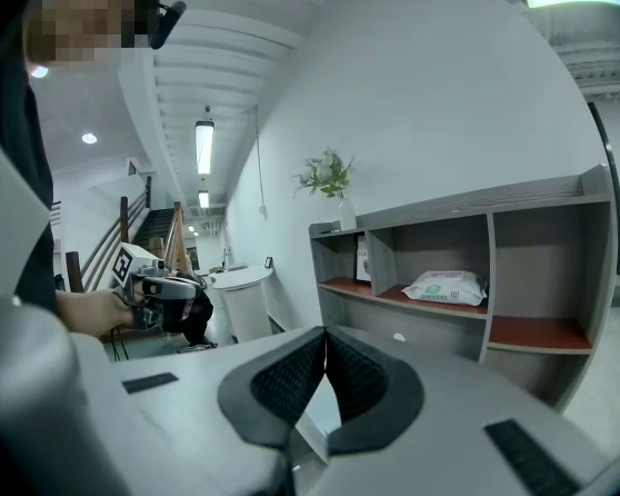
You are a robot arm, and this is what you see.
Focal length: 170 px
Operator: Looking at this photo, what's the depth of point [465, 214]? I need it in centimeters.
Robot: 24.7
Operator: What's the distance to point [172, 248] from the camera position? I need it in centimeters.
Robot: 257.8
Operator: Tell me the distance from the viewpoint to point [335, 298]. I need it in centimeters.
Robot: 78.9
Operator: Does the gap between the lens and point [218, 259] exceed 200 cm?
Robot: yes
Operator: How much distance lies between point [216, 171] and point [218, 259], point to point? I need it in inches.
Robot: 94.8
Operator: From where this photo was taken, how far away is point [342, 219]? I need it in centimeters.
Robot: 63.1
